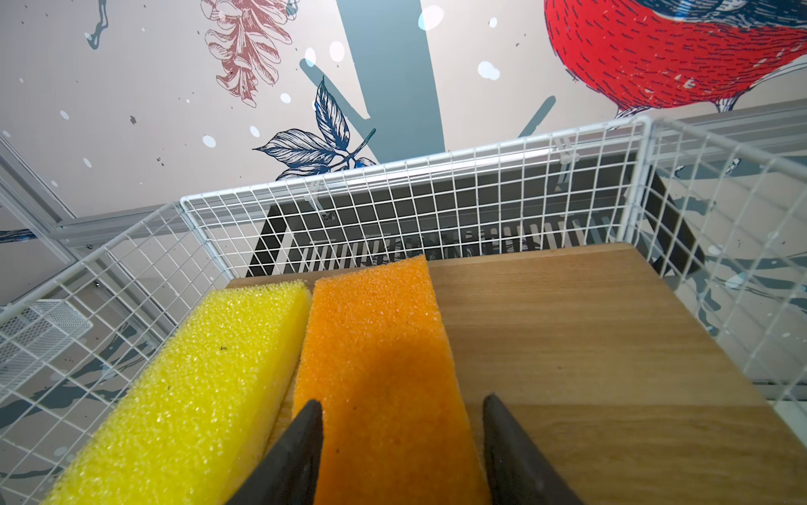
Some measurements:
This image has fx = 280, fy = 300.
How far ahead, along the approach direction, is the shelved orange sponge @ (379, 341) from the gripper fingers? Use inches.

1.3in.

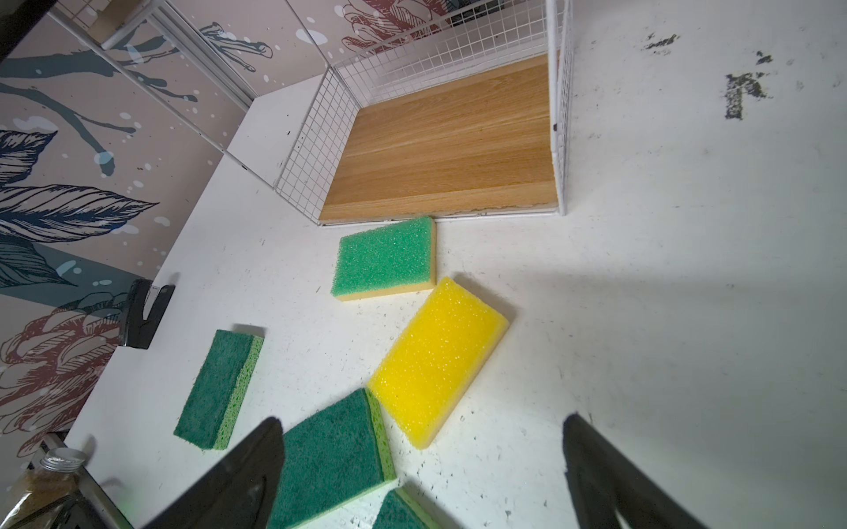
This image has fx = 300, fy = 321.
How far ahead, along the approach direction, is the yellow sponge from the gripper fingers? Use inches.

4.7in.

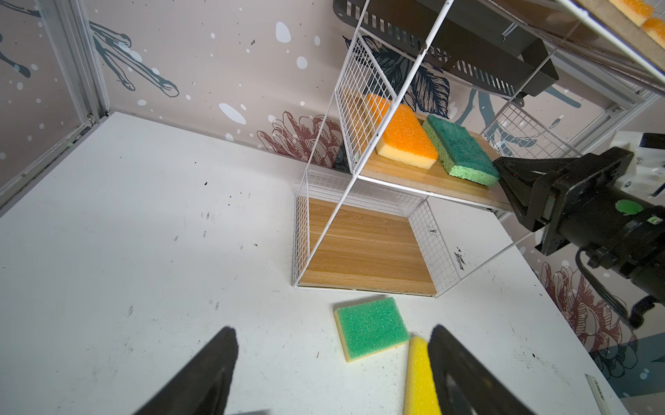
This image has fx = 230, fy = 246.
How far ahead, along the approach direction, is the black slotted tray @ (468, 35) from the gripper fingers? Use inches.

13.8in.

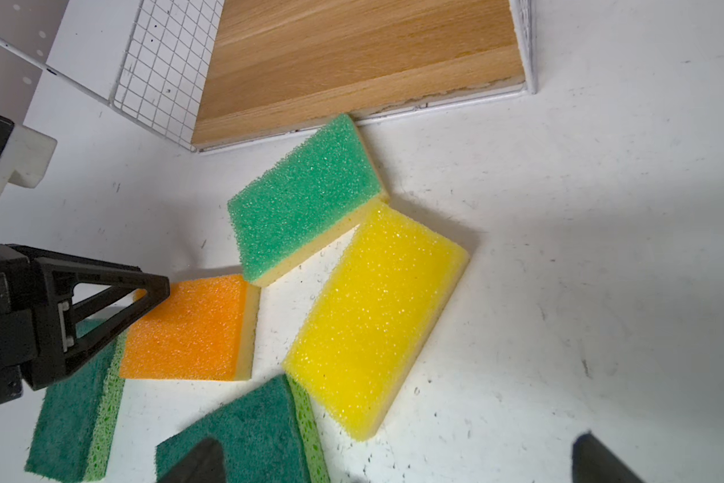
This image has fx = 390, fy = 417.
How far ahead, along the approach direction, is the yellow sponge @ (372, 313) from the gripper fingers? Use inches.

4.7in.

